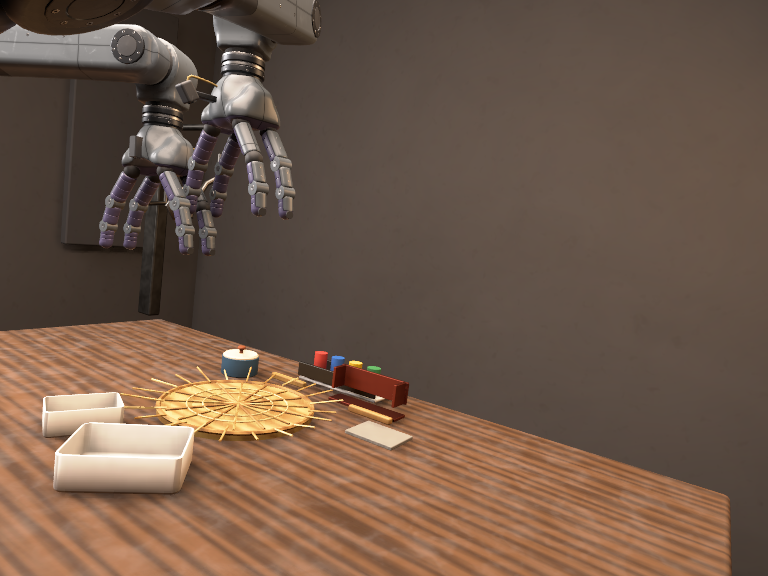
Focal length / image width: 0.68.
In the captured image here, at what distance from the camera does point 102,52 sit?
0.73 meters

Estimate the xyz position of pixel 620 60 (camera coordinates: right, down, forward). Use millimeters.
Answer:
(1013, -974, 2267)

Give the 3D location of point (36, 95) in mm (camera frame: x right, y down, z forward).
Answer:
(-1832, -1015, 2791)

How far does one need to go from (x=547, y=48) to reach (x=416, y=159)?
809mm

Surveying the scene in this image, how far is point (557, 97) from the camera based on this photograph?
7.914 ft

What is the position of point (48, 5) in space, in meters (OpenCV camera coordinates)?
(-0.211, -0.178, 0.333)

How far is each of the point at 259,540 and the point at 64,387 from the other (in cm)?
74.9

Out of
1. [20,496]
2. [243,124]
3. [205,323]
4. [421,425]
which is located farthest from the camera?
[205,323]

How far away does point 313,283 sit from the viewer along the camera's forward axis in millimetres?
3218

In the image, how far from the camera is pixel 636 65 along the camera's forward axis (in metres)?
2.23

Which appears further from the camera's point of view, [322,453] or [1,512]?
[322,453]

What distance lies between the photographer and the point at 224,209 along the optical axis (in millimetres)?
3636

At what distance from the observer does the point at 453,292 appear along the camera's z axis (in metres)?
2.71

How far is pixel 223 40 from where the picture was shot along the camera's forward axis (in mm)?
718

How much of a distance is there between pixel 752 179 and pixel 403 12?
1.87m

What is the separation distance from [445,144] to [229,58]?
2111 mm

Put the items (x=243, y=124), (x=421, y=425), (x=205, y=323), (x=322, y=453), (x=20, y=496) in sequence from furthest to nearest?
(x=205, y=323) > (x=421, y=425) > (x=322, y=453) > (x=20, y=496) > (x=243, y=124)

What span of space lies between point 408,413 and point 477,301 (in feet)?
4.61

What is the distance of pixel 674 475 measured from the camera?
218.6cm

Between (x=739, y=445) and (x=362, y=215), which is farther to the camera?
(x=362, y=215)

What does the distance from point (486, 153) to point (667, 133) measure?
787 mm

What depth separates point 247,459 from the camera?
3.159 feet

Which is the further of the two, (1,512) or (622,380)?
(622,380)
